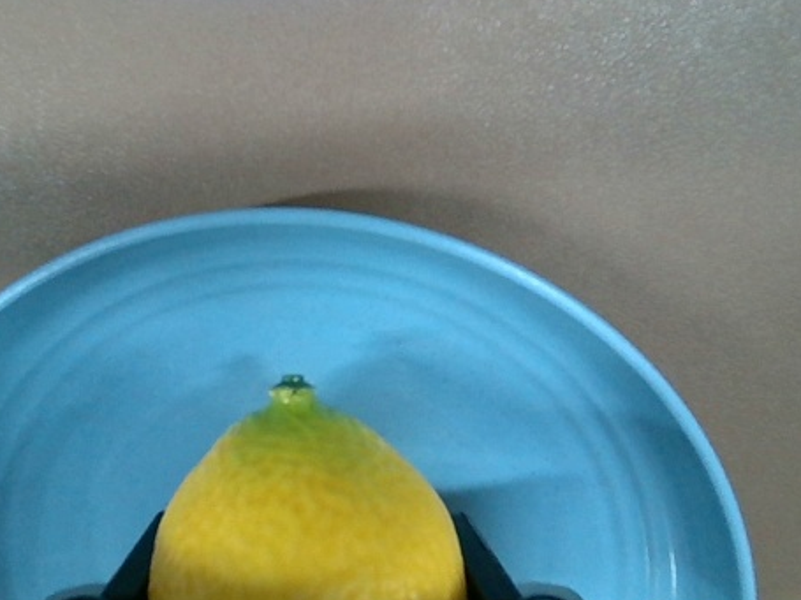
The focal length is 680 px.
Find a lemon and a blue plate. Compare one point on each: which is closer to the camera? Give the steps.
Lemon: at (308, 585), depth ≈ 10.4 cm
Blue plate: at (58, 417), depth ≈ 15.9 cm
Compare the depths: 10.4 < 15.9
Answer: lemon
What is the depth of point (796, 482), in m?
0.164
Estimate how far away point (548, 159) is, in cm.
14.9
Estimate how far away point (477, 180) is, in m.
0.151
